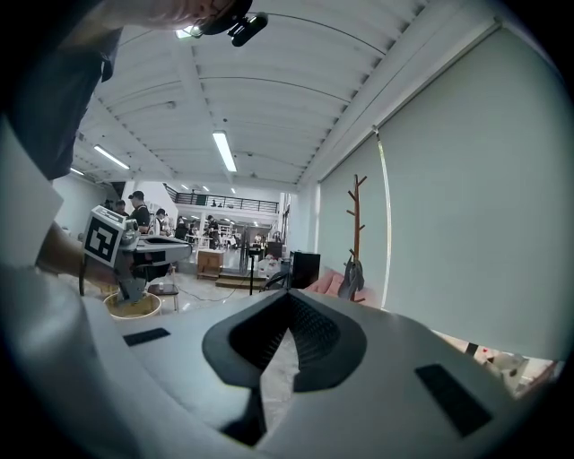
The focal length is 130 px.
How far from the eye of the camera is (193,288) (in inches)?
102.15

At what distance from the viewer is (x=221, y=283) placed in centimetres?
302.2

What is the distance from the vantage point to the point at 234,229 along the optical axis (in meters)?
4.33

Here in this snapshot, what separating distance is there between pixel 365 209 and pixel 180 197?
5.96 m

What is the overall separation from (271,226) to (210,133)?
10.344 ft

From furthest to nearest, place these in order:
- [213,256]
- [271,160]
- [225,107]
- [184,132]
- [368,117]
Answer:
1. [213,256]
2. [271,160]
3. [184,132]
4. [225,107]
5. [368,117]

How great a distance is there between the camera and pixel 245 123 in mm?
1871

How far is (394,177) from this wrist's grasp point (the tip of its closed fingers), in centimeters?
155.7

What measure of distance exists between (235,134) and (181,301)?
325.7cm

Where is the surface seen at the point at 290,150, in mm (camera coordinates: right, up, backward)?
(19, 1561, -2577)

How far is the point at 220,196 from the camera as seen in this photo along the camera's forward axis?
433.6 centimetres

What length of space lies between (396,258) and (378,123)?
1524 mm

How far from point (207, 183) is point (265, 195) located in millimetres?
1939

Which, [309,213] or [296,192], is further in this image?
[296,192]

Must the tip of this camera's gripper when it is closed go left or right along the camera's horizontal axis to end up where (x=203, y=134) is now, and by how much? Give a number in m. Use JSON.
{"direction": "left", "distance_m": 1.650}

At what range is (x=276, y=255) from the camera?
4.32 m

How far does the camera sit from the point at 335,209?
7.629 ft

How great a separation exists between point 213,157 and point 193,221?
8.597 ft

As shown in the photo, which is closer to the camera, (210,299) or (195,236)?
(210,299)

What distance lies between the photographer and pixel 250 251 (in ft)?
6.39

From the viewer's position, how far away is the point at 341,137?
1.77 m

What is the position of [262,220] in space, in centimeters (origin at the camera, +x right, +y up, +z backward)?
(-89.5, 19.4, -445.3)

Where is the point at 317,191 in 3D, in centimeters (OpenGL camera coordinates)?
(67.2, 83.4, -317.7)

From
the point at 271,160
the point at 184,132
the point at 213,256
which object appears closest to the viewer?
the point at 184,132

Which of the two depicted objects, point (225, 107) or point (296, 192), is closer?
point (225, 107)

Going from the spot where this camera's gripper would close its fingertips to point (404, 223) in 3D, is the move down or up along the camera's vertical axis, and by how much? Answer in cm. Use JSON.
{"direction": "up", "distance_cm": 7.3}

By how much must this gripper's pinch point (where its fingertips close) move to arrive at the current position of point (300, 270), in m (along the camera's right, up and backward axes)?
(0.185, -0.623, -1.890)
